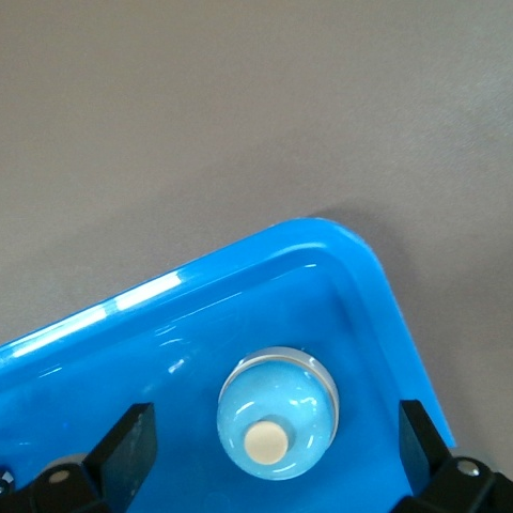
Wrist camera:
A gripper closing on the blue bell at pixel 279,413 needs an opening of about 6.0 cm.
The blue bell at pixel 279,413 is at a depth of 19.1 cm.
